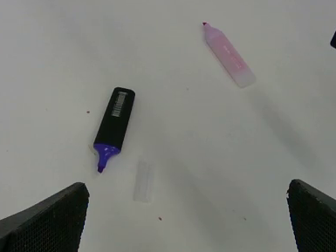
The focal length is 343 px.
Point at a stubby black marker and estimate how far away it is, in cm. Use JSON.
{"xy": [114, 119], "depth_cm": 34.7}
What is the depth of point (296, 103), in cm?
40.3
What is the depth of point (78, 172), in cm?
33.1
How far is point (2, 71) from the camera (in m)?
0.369
